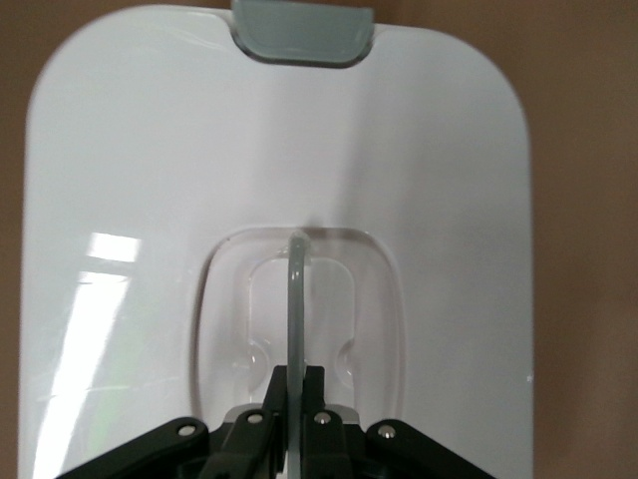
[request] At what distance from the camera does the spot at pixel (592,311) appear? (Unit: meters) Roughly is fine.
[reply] 0.39 meters.
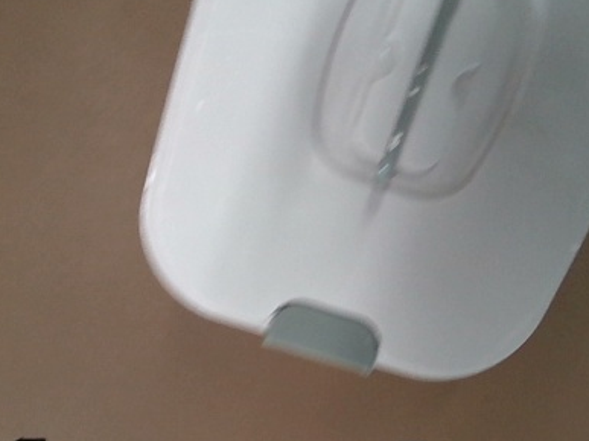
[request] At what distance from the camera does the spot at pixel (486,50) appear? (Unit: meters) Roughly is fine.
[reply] 0.31 meters.
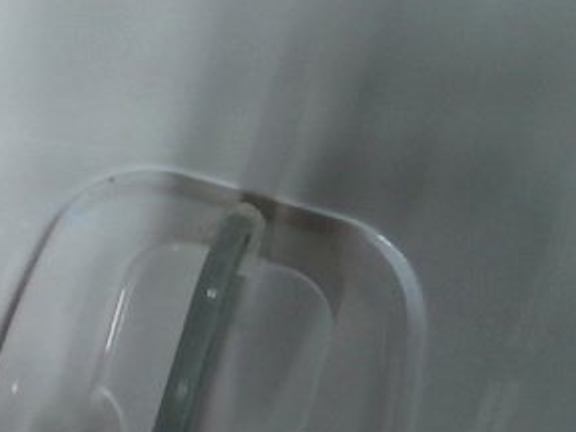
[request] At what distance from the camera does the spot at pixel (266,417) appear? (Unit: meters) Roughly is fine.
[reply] 0.22 meters.
